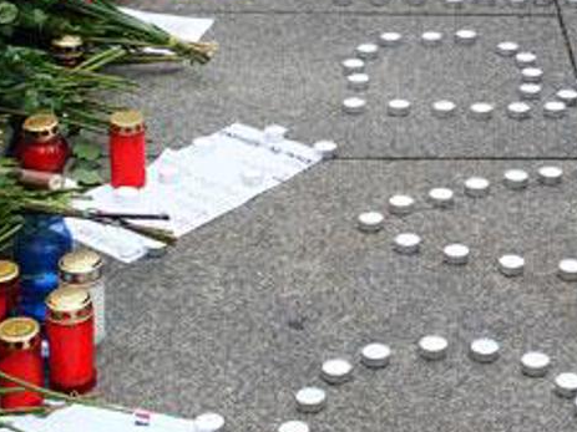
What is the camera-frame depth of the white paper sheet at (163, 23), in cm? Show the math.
Edge pixels: (120, 9), (214, 21)
Real size across the line of sight: about 25.6 cm
Size in pixels = sqrt((214 - 120)^2 + (21 - 9)^2) = 95 px
Focal length: about 1890 px
Depth = focal length * real size / size in pixels = 1890 * 25.6 / 95 = 509.3 cm
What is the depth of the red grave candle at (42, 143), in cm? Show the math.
Edge pixels: (42, 112), (42, 173)
Real size across the line of sight: about 12.5 cm
Size in pixels = 173 - 112 = 61 px
Depth = focal length * real size / size in pixels = 1890 * 12.5 / 61 = 387.3 cm
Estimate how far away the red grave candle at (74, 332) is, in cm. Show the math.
Edge pixels: (68, 284), (73, 395)
Real size across the line of sight: about 19.4 cm
Size in pixels = sqrt((73 - 68)^2 + (395 - 284)^2) = 111 px
Depth = focal length * real size / size in pixels = 1890 * 19.4 / 111 = 330.3 cm
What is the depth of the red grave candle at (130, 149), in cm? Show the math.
Edge pixels: (128, 109), (127, 188)
Real size across the line of sight: about 16.9 cm
Size in pixels = sqrt((128 - 127)^2 + (188 - 109)^2) = 79 px
Depth = focal length * real size / size in pixels = 1890 * 16.9 / 79 = 404.3 cm
